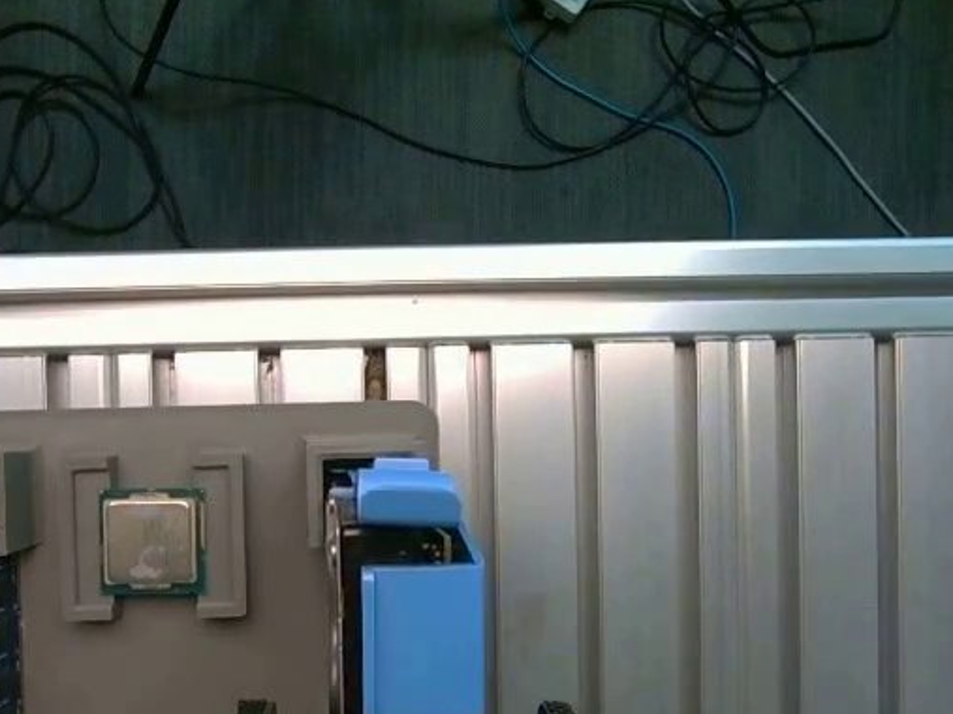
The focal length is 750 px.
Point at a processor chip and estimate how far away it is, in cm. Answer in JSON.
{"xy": [151, 525], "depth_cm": 26.0}
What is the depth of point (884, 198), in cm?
115.4
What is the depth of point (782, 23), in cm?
114.0
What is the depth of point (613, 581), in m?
0.287
